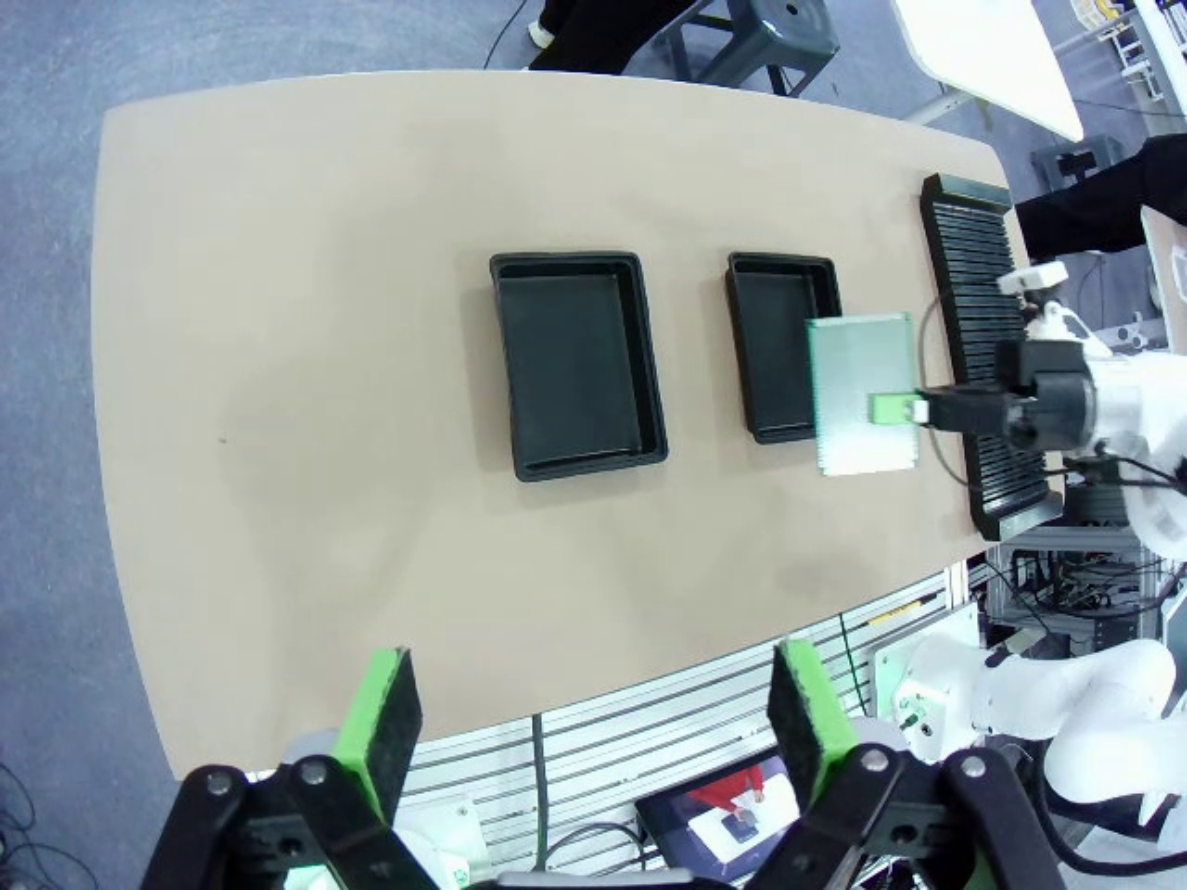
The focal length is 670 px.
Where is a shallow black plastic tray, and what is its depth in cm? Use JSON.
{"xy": [587, 416], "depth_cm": 58.8}
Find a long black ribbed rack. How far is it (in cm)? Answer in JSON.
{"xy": [1011, 499], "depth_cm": 77.7}
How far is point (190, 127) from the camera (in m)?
0.463
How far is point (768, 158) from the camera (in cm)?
67.9
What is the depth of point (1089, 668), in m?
0.633
